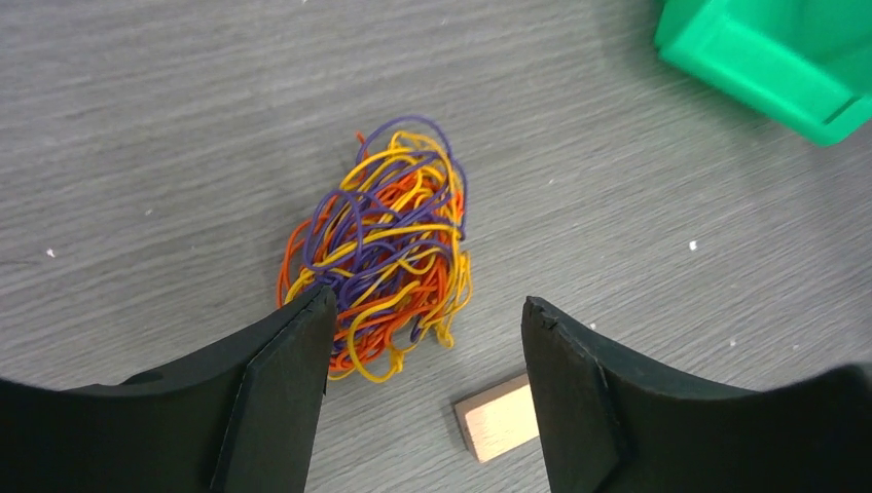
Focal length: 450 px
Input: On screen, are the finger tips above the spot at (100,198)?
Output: no
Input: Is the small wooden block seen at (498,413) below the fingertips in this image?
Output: yes
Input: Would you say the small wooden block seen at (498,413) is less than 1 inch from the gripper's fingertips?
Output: no
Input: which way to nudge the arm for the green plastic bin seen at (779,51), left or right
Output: right
